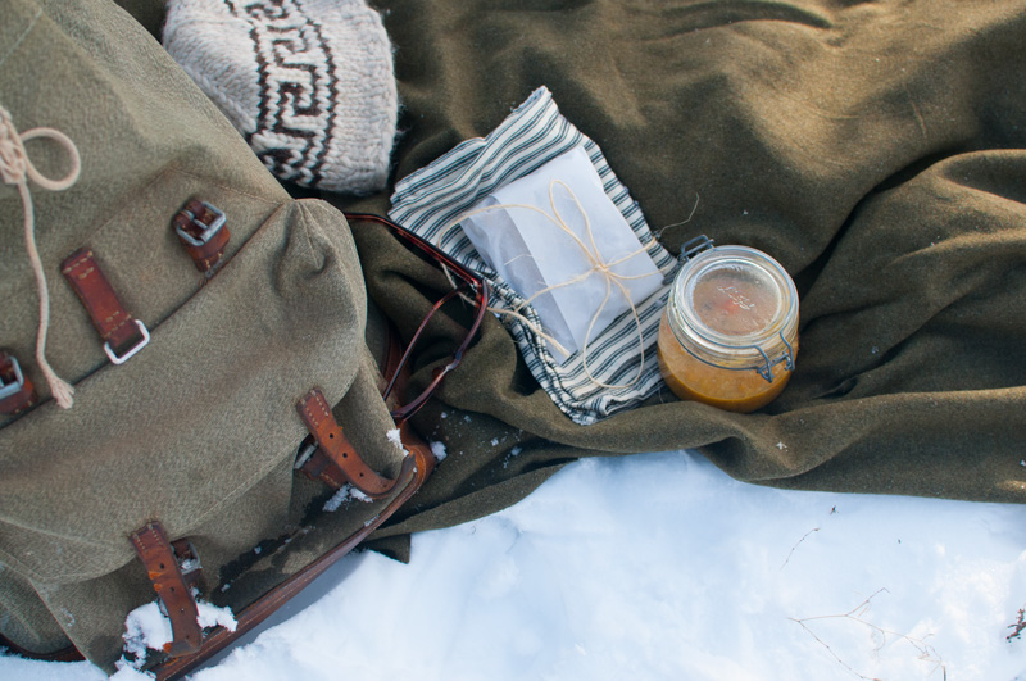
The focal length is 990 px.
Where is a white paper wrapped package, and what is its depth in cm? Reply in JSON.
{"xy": [563, 249], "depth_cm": 73.6}
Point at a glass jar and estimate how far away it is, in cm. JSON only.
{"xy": [730, 328], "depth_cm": 66.9}
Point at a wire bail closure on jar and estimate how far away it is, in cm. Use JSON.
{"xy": [723, 335], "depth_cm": 65.5}
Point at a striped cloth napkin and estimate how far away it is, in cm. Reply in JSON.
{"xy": [504, 167], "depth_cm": 75.0}
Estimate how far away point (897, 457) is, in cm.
69.4
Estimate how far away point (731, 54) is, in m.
0.782
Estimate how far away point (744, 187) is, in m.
0.756
